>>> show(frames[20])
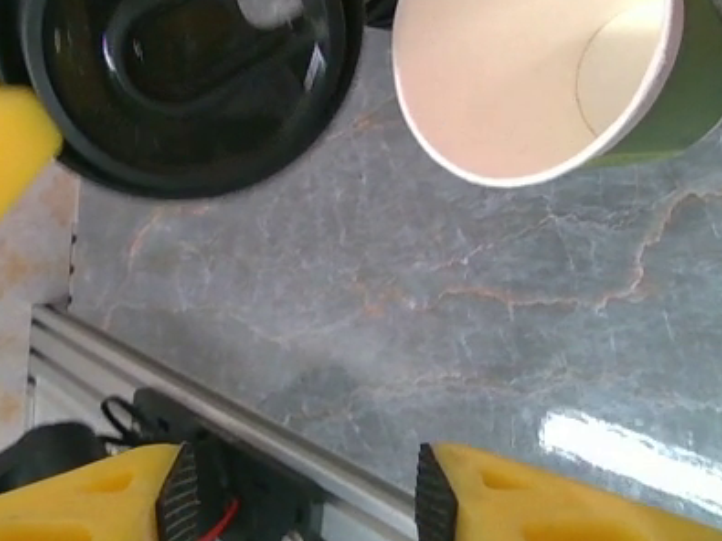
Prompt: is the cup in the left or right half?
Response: Right

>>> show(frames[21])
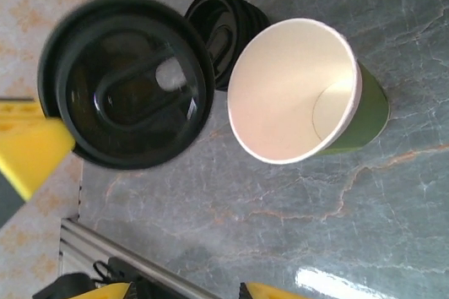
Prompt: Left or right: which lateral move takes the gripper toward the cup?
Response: Right

